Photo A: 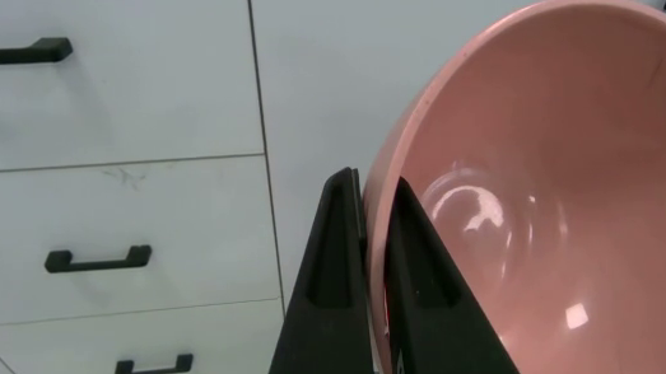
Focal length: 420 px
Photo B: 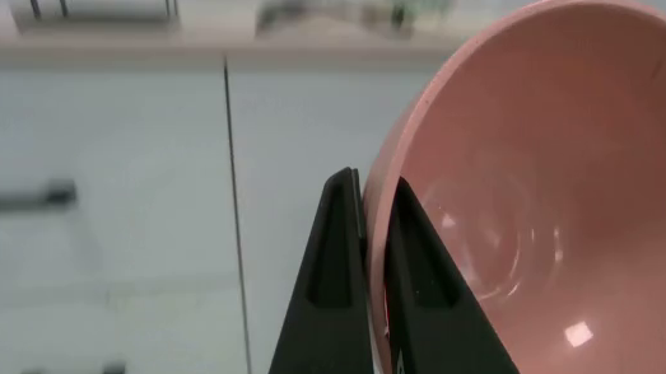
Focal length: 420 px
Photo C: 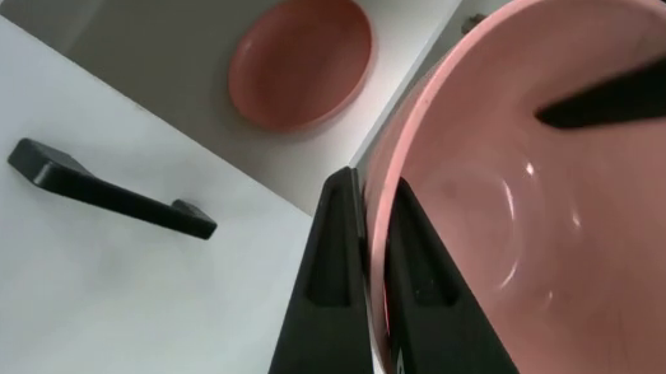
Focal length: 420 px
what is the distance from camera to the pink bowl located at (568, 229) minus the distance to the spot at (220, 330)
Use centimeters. -14.3 cm
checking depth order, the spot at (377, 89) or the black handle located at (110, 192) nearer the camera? the black handle located at (110, 192)
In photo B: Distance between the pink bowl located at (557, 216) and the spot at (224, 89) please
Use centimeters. 27.6 cm
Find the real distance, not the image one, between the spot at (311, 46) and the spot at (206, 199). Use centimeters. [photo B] 16.7 cm
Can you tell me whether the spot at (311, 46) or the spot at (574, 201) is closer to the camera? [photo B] the spot at (574, 201)
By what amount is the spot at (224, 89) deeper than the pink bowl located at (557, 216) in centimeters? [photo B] 18.5 cm
